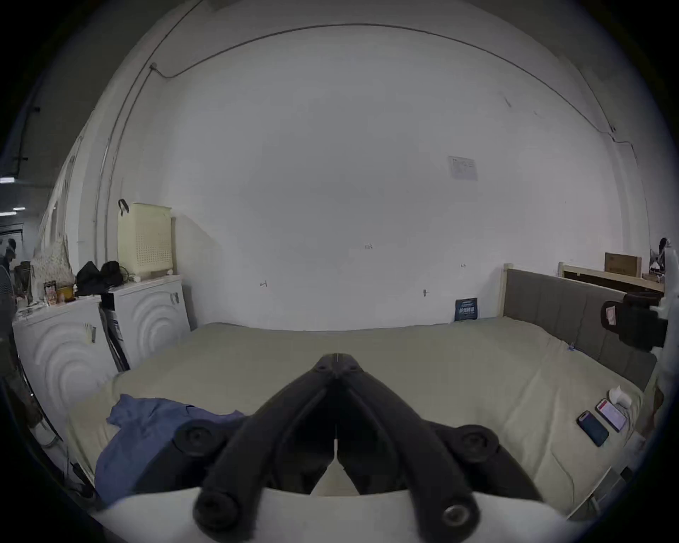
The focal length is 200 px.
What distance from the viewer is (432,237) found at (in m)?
1.09

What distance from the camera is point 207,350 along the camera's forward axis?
78.5 cm

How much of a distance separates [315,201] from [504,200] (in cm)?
128.3

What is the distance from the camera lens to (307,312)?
3.859ft

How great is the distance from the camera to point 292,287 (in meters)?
1.17

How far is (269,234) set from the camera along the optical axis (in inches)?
44.82

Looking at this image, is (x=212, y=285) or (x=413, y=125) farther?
(x=212, y=285)

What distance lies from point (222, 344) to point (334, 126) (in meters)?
1.41

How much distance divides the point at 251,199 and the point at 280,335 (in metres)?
0.83

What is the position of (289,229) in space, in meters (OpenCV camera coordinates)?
(-0.294, -0.250, 1.130)

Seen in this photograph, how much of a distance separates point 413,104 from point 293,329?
169.5 centimetres

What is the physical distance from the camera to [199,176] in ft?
3.66

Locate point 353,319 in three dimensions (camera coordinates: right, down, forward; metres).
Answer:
(0.080, 0.277, 1.166)

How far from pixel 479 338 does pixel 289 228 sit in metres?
1.19

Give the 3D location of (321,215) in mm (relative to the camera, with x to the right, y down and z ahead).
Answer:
(-104, -325, 1111)

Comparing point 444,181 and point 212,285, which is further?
point 212,285

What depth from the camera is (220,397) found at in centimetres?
48.7

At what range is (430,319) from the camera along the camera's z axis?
1.15m

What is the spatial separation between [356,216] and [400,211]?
0.846 ft

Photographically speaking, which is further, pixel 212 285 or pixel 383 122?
pixel 212 285

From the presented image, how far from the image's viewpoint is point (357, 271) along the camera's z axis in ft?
3.73
